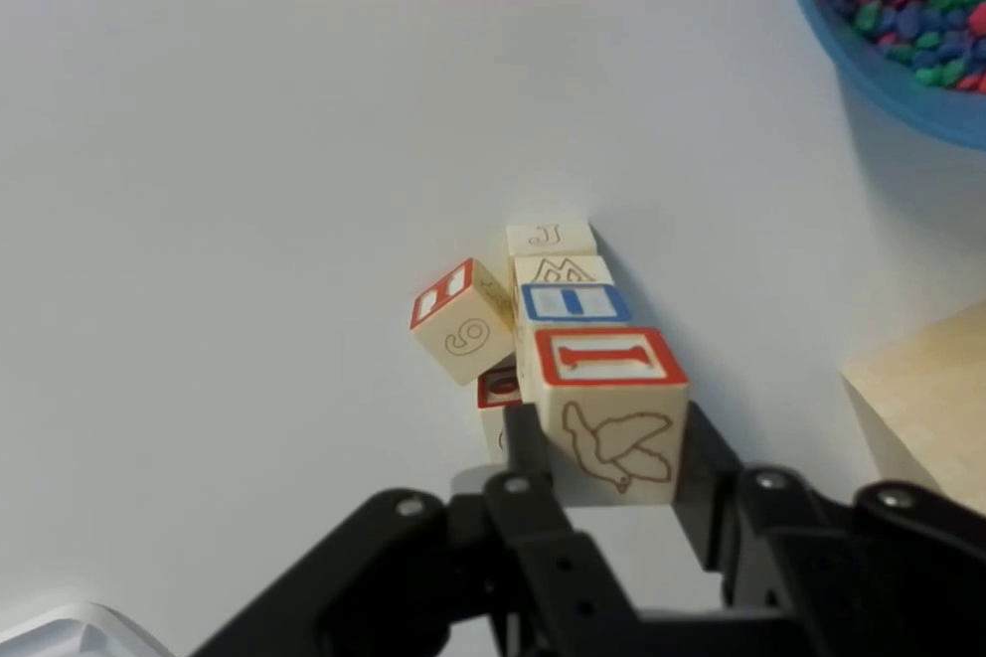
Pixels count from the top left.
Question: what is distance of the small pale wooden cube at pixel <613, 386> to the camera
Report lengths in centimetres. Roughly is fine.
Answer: 15 cm

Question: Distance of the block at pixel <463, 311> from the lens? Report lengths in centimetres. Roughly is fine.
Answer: 26 cm

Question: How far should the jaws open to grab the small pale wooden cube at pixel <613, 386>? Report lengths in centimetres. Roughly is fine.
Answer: 3 cm

